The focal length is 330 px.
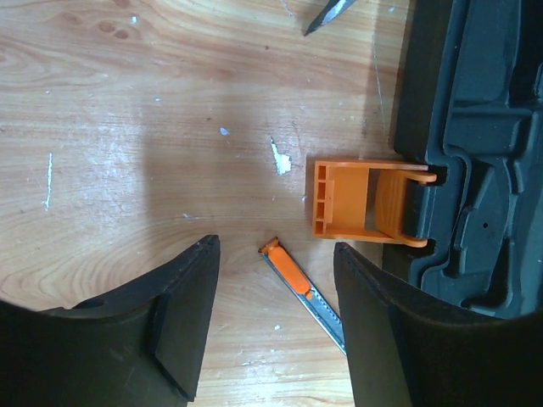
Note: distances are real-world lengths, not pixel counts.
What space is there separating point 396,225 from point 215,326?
0.322 feet

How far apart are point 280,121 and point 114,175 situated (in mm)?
72

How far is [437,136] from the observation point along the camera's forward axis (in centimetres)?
12.3

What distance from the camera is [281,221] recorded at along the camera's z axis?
0.156 m

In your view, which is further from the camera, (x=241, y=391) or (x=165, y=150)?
(x=241, y=391)

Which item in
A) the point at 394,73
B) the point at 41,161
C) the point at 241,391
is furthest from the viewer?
the point at 241,391

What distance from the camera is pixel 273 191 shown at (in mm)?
151

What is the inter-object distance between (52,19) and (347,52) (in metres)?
0.112

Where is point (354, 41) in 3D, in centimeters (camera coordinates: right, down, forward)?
(3.3, -7.1, 14.1)

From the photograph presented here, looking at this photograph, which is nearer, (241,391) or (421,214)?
(421,214)

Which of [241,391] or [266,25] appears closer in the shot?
[266,25]

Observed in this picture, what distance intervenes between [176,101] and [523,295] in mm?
214

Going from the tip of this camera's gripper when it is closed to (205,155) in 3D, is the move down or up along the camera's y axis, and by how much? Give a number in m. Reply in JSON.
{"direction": "up", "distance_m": 0.040}

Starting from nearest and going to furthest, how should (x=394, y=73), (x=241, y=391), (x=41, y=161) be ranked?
(x=41, y=161) < (x=394, y=73) < (x=241, y=391)

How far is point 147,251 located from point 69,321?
106 mm

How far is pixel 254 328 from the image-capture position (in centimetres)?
16.9

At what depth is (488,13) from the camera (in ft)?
0.398

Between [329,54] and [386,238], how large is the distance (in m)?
0.083

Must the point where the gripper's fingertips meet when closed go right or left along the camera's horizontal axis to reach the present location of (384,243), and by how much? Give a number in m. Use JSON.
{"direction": "right", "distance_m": 0.053}

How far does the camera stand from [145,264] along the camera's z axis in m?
0.146

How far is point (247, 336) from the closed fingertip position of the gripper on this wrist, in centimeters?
5.4

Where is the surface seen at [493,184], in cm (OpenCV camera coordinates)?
(10.1, -1.0, 15.3)

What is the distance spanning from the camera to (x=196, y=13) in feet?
0.408

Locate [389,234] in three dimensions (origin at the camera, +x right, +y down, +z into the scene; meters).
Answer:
(0.050, 0.012, 0.148)

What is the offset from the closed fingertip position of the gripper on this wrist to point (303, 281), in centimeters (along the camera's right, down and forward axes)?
(1.4, 1.8, 1.4)

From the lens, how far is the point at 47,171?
12.7cm

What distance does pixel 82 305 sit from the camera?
0.238 feet
